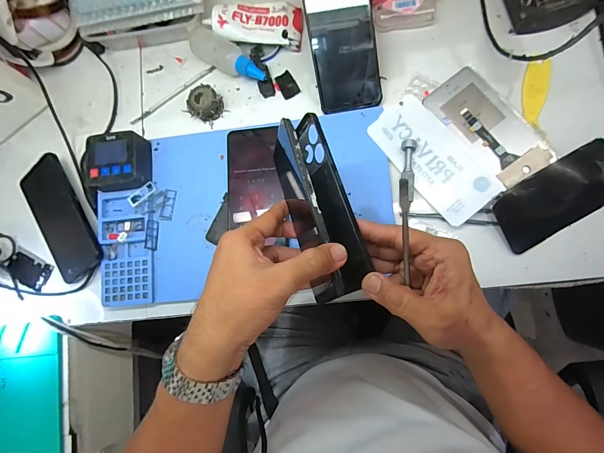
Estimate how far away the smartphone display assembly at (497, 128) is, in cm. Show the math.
Edges: (445, 81), (534, 173)
Actual size ~ 15.3 cm
Apparent size = sqrt((534 - 445)**2 + (173 - 81)**2) = 128 px
Focal length ~ 320 px
Distance = focal length * actual size / apparent size = 320 * 15.3 / 128 = 38.2 cm
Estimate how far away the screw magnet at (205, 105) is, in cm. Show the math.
Edges: (190, 91), (220, 117)
Actual size ~ 5.3 cm
Apparent size = sqrt((220 - 190)**2 + (117 - 91)**2) = 40 px
Distance = focal length * actual size / apparent size = 320 * 5.3 / 40 = 42.4 cm
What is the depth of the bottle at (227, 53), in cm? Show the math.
Edges: (190, 33), (265, 80)
Actual size ~ 11.8 cm
Apparent size = sqrt((265 - 190)**2 + (80 - 33)**2) = 89 px
Distance = focal length * actual size / apparent size = 320 * 11.8 / 89 = 42.4 cm
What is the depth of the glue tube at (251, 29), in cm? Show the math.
Edges: (211, 14), (303, 28)
Actual size ~ 12.4 cm
Apparent size = sqrt((303 - 211)**2 + (28 - 14)**2) = 93 px
Distance = focal length * actual size / apparent size = 320 * 12.4 / 93 = 42.7 cm
